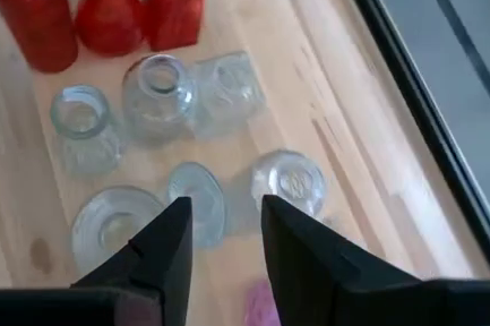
1. How much do the fingers need to go left or right to get in line with the red vase @ (110, 16)? Measure in cm. Return JSON. Positive means right.
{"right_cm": -8.2}
2. What is the vertical displacement of the red vase @ (110, 16) from the gripper axis in the gripper frame? Measure in cm. Return JSON. Use signs: + is up.
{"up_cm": 5.1}
3. tcp to the red vase @ (110, 16) along the approach axis, how far
Measure in cm. Return JSON.
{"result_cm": 23.8}
